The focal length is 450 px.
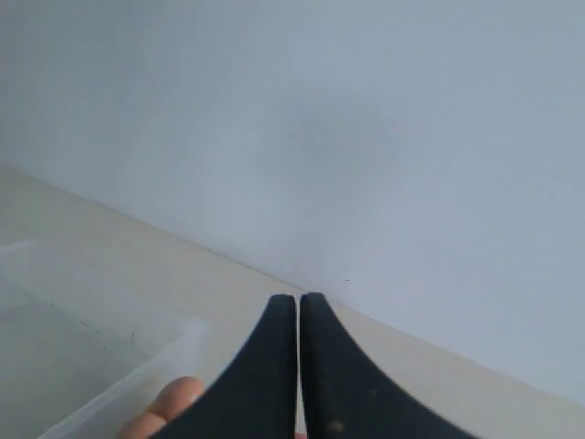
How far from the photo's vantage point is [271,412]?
67 millimetres

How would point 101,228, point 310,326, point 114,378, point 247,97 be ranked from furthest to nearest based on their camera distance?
point 101,228 > point 247,97 > point 114,378 > point 310,326

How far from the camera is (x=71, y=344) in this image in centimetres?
46.4

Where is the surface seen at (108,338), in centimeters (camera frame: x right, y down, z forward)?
(-19.4, 14.4, 48.2)

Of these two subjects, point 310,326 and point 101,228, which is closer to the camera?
point 310,326

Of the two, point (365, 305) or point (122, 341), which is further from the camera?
point (365, 305)

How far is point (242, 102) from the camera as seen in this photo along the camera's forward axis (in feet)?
1.994

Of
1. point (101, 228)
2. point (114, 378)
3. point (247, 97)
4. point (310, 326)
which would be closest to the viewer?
point (310, 326)

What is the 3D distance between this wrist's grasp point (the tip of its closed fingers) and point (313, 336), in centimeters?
2.8

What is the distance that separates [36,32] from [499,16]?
0.645 metres

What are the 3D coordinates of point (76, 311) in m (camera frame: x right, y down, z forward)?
(-0.238, 0.121, 0.504)

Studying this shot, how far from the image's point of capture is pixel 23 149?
772mm

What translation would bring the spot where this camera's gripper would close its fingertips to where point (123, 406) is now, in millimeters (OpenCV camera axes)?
(-128, 120, 224)

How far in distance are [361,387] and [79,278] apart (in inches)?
18.86

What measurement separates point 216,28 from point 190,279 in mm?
338

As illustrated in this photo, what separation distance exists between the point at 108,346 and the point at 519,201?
48.2 cm

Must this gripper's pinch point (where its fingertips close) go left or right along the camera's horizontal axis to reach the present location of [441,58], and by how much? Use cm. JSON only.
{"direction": "right", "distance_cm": 16.6}

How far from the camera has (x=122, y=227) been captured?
2.343 feet

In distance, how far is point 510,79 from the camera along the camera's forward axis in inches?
19.32

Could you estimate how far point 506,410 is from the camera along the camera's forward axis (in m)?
0.543

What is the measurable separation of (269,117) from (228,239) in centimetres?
19.8

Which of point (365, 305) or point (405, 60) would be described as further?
point (365, 305)

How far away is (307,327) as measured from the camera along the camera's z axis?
9.8cm

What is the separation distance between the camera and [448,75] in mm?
511

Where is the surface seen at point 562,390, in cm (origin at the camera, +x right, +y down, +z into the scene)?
(34.5, 23.8, 57.8)

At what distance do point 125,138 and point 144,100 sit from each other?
7.2 centimetres

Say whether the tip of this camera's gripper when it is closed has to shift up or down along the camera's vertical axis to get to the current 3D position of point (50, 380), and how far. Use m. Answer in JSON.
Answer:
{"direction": "down", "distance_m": 0.130}
